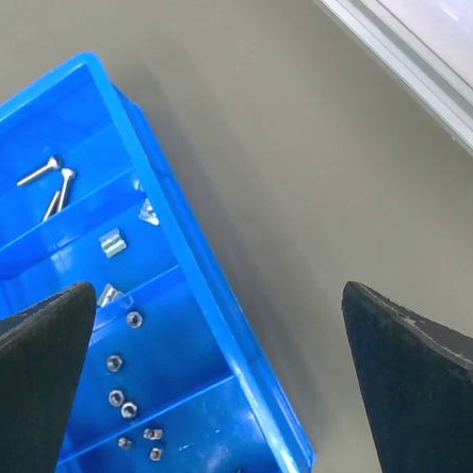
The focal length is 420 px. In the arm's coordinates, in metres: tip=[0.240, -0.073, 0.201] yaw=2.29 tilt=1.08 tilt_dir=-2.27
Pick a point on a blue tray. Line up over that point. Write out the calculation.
Blue tray: pixel (198, 378)
Going straight down, the gripper lands at: (283, 303)
Error right in the image: about -0.069 m
Error up in the image: about -0.061 m
Image right, in the arm's axes = (cos(yaw), sin(yaw)) = (cos(2.29), sin(2.29)) = (-0.659, 0.752)
Image up, in the arm's axes = (-sin(yaw), cos(yaw)) = (-0.752, -0.659)
Move = error right * image right + error up * image up = -0.069 * (-0.659, 0.752) + (-0.061) * (-0.752, -0.659) = (0.091, -0.012) m
Target = tip + move = (0.240, -0.073) + (0.091, -0.012) = (0.331, -0.085) m
Distance to move = sqrt(0.091^2 + (-0.012)^2) = 0.092 m
Lined up to begin with (within 0.02 m)? 0.092 >= 0.02, so no
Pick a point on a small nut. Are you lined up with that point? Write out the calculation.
Small nut: pixel (134, 320)
Going straight down, the gripper lands at: (283, 303)
Error right in the image: about -0.126 m
Error up in the image: about -0.015 m
Image right, in the arm's axes = (cos(yaw), sin(yaw)) = (cos(2.29), sin(2.29)) = (-0.659, 0.752)
Image up, in the arm's axes = (-sin(yaw), cos(yaw)) = (-0.752, -0.659)
Move = error right * image right + error up * image up = -0.126 * (-0.659, 0.752) + (-0.015) * (-0.752, -0.659) = (0.094, -0.085) m
Target = tip + move = (0.240, -0.073) + (0.094, -0.085) = (0.334, -0.158) m
Distance to move = sqrt(0.094^2 + (-0.085)^2) = 0.127 m
Lined up (within 0.02 m)? 0.127 >= 0.02, so no
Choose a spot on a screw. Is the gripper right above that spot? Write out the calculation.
Screw: pixel (53, 163)
Going straight down, the gripper lands at: (283, 303)
Error right in the image: about -0.207 m
Error up in the image: about 0.126 m
Image right, in the arm's axes = (cos(yaw), sin(yaw)) = (cos(2.29), sin(2.29)) = (-0.659, 0.752)
Image up, in the arm's axes = (-sin(yaw), cos(yaw)) = (-0.752, -0.659)
Move = error right * image right + error up * image up = -0.207 * (-0.659, 0.752) + 0.126 * (-0.752, -0.659) = (0.042, -0.239) m
Target = tip + move = (0.240, -0.073) + (0.042, -0.239) = (0.282, -0.312) m
Distance to move = sqrt(0.042^2 + (-0.239)^2) = 0.243 m
Lined up (within 0.02 m)? 0.243 >= 0.02, so no
